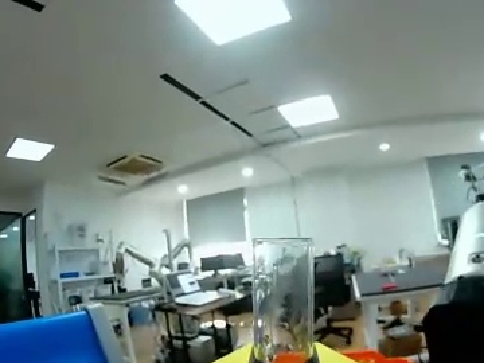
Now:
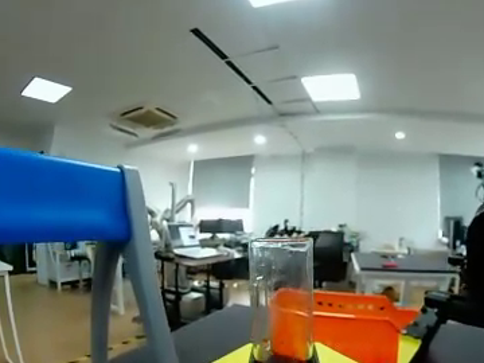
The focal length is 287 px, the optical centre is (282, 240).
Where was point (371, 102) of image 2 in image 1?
[351, 119]
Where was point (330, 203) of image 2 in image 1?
[325, 225]
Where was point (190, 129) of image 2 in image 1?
[177, 171]
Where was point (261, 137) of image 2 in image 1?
[248, 169]
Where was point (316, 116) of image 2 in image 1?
[299, 141]
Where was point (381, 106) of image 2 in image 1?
[361, 122]
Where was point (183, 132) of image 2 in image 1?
[170, 175]
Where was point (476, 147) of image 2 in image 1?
[465, 144]
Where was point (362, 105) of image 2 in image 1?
[342, 124]
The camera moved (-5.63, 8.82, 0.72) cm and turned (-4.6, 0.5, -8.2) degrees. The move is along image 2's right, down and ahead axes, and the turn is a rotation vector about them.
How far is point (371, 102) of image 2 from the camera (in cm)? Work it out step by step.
In image 1: (351, 119)
Lens distortion: too large to triangulate
Depth ≈ 325.3 cm
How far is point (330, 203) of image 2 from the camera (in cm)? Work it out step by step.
In image 1: (325, 225)
Lens distortion: small
Corrected for the turn = (325, 225) rotated by (4.6, -0.5, 8.2) degrees = (326, 208)
Disparity in y = 208 − 203 = 5 px, too small to triangulate
Depth ≈ 522.5 cm
